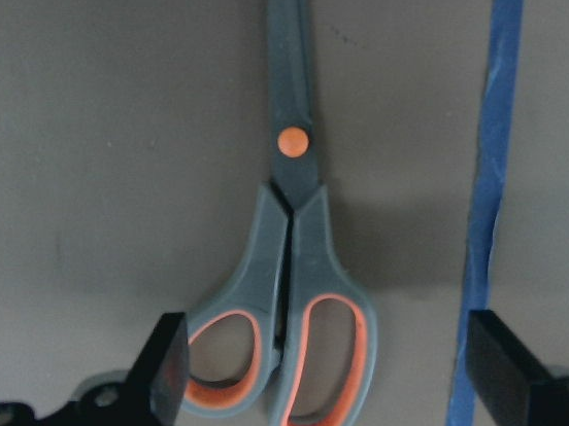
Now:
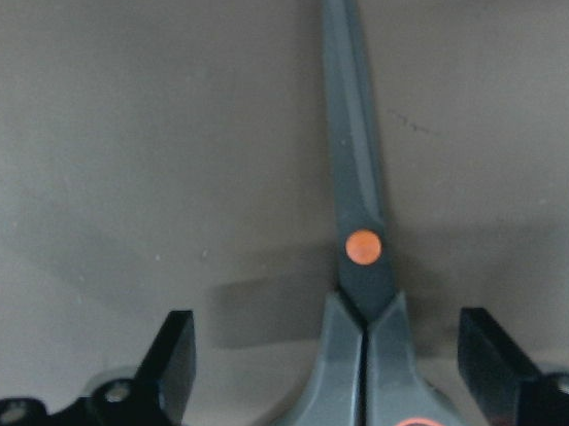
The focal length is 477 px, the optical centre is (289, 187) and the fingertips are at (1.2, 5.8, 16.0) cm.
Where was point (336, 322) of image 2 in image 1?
[266, 209]
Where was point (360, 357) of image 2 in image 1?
[286, 239]
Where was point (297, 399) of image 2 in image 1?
[230, 276]
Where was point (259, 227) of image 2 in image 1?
[203, 122]
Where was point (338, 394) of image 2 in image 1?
[264, 270]
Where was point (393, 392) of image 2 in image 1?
[311, 270]
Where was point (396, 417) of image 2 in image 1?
[313, 292]
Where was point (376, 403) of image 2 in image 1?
[296, 280]
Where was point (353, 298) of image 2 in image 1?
[281, 188]
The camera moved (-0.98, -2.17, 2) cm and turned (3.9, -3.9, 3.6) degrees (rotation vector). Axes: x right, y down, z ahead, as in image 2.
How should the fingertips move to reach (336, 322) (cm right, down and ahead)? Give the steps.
Match in image 1: (266, 209)
Lens distortion: small
With the camera's turn undone = (266, 209) rotated by (-3.9, 3.9, -3.6) degrees = (301, 242)
Shift in y = 242 − 322 = -80 px
Pixels from centre = 242 − 187 = 55 px
Depth = (focal length × move down − pixels from centre × move ahead) / shift = (477 × (-2.17) − 55 × 2) / (-80) = (-1035.09 − 110) / (-80) = -1145.09 / (-80) = 14.3 cm
Right of the camera = (x − centre x) × depth / focal length = (336 − 289) × 14.3 / 477 = 1.4 cm
Down from the camera = (y − centre y) × depth / focal length = (322 − 187) × 14.3 / 477 = 4.0 cm
From the fingertips = (right, down, depth) − fingertips = (1.4, 4.0, 14.3) − (1.2, 5.8, 16.0) = (0.2, -1.8, -1.7) cm
Between the fingers? no
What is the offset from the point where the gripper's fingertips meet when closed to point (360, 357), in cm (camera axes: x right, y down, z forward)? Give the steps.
Match in image 1: (286, 239)
Lens distortion: small
With the camera's turn undone = (286, 239) rotated by (-3.9, 3.9, -3.6) degrees = (323, 271)
Shift in y = 271 − 357 = -86 px
Pixels from centre = 271 − 187 = 84 px
Depth = (focal length × move down − pixels from centre × move ahead) / shift = (477 × (-2.17) − 84 × 2) / (-86) = (-1035.09 − 168) / (-86) = -1203.09 / (-86) = 14.0 cm
Right of the camera = (x − centre x) × depth / focal length = (360 − 289) × 14.0 / 477 = 2.1 cm
Down from the camera = (y − centre y) × depth / focal length = (357 − 187) × 14.0 / 477 = 5.0 cm
From the fingertips = (right, down, depth) − fingertips = (2.1, 5.0, 14.0) − (1.2, 5.8, 16.0) = (0.9, -0.8, -2.0) cm
Between the fingers? yes
